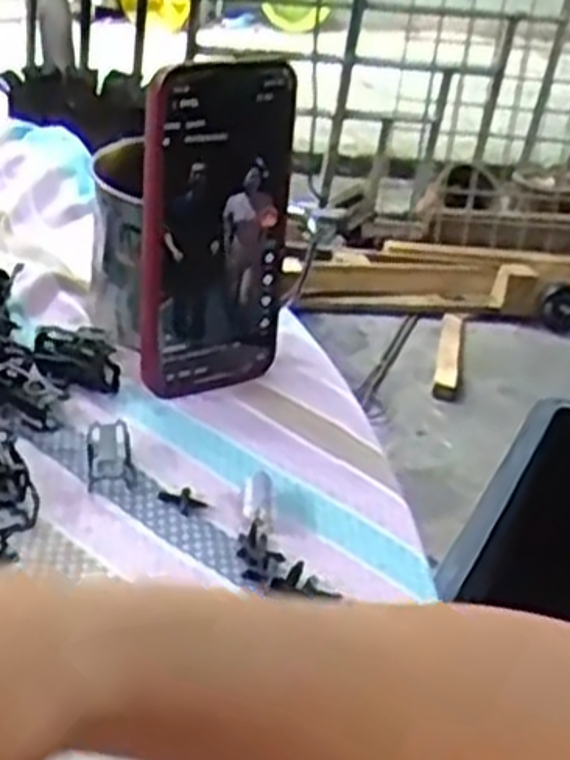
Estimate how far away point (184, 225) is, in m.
0.501
